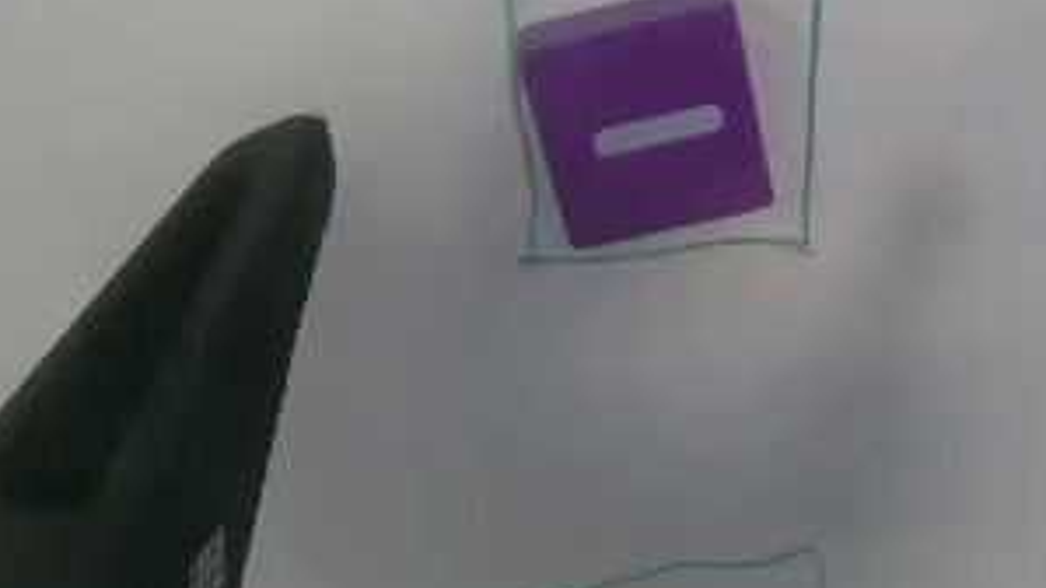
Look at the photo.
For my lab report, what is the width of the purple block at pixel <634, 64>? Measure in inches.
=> 1.1 in
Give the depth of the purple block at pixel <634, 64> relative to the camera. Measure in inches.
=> 6.0 in
